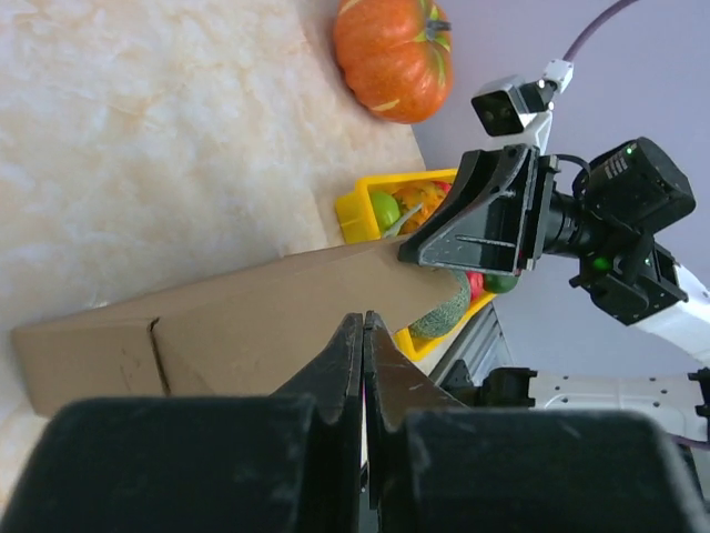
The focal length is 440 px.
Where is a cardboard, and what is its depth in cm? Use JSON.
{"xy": [230, 333], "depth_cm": 19.9}
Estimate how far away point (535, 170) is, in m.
0.32
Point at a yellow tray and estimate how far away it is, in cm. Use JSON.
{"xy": [353, 208], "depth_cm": 56.3}
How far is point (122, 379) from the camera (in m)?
0.20
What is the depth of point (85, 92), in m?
0.36
